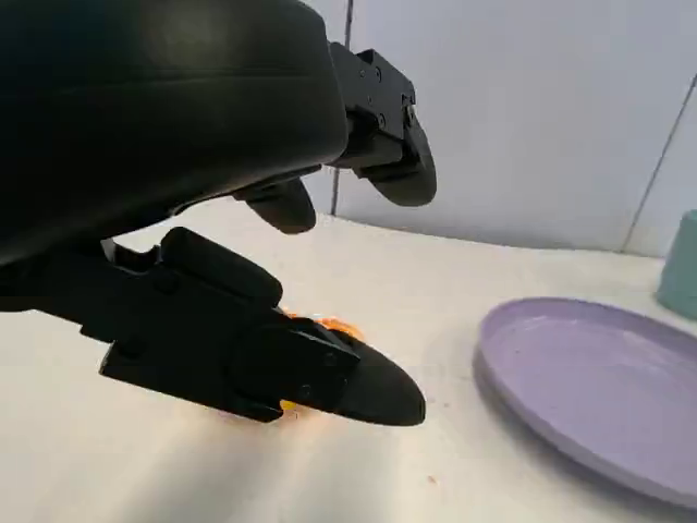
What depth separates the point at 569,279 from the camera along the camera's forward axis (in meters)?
0.484

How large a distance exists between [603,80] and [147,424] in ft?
1.791

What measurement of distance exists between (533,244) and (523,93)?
0.199 m

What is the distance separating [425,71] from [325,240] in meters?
0.227

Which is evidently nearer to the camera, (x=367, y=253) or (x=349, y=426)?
(x=349, y=426)

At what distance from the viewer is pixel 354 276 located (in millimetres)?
434

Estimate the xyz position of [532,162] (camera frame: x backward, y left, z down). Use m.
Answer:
(-0.527, -0.219, -0.124)

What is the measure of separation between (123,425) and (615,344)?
36.6 cm

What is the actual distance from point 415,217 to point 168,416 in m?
0.415

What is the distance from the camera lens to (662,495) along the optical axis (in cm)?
20.5

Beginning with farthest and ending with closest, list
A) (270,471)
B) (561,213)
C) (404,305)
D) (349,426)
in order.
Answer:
1. (561,213)
2. (404,305)
3. (349,426)
4. (270,471)

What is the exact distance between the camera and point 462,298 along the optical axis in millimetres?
415

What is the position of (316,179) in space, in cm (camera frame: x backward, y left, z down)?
(-57.4, 5.1, -11.2)

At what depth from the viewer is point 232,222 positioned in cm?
53.8

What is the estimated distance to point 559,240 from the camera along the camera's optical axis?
57.5 centimetres

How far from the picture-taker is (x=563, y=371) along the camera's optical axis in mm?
314

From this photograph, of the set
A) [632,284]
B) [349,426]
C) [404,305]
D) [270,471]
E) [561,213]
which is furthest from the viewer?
[561,213]

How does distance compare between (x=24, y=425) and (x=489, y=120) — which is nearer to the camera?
(x=24, y=425)

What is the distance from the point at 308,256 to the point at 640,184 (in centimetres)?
41.9

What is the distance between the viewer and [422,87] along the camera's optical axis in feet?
1.640

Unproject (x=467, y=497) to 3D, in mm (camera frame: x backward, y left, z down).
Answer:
(-214, -57, 118)

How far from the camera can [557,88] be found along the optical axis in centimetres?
48.3

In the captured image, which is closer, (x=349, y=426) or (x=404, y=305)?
(x=349, y=426)
